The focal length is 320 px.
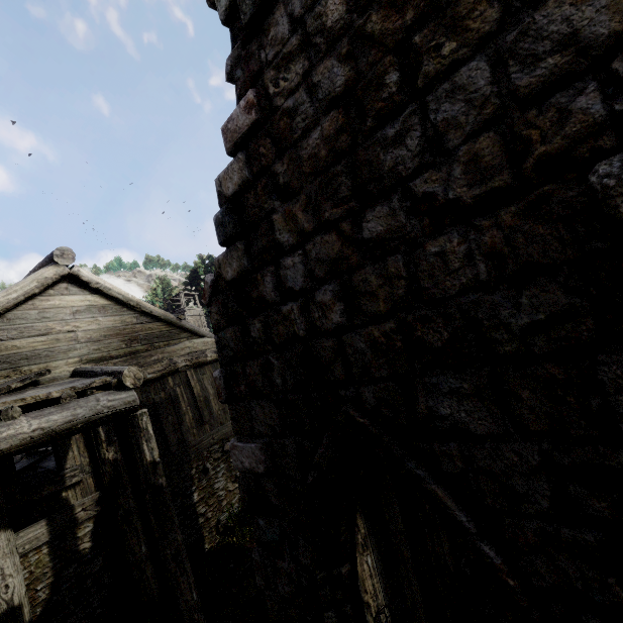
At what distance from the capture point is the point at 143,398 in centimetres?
867

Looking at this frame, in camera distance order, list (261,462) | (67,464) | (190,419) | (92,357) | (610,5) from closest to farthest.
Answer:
(610,5)
(261,462)
(67,464)
(92,357)
(190,419)

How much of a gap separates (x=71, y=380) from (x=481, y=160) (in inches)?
329

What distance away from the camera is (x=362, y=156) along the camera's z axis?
2.32 metres

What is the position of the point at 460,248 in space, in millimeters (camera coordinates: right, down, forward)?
(874, -366, 1893)

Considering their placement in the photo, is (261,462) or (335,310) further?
(261,462)

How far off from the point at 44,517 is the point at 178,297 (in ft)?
129

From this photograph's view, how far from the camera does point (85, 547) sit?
6750 mm

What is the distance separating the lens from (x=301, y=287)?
9.34ft

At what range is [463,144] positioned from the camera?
1847mm

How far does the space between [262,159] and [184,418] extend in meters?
8.35

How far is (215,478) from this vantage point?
31.4ft

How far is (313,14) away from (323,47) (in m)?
0.31

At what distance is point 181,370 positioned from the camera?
9.66 meters

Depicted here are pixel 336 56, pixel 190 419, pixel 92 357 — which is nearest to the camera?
pixel 336 56

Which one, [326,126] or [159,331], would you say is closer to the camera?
[326,126]

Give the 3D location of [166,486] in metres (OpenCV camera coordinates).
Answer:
(-2.85, 3.43, 6.30)

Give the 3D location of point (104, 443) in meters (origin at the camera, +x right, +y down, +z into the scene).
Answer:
(-4.74, 3.03, 7.37)

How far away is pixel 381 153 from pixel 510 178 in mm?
855

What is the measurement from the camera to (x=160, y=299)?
51.8 m

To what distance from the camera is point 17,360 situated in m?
6.90

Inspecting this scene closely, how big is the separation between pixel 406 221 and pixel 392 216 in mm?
115

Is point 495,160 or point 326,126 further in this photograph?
point 326,126
